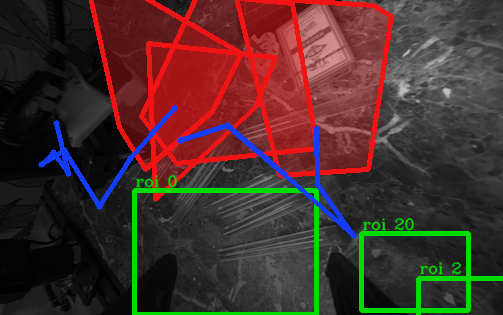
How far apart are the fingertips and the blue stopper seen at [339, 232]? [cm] 10.7 centimetres
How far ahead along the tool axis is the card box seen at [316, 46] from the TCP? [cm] 16.6 centimetres
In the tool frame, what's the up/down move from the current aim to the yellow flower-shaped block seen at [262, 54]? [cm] 10.2 centimetres up
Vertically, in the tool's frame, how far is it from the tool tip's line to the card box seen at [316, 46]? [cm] 10.7 centimetres up
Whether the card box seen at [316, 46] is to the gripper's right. Yes
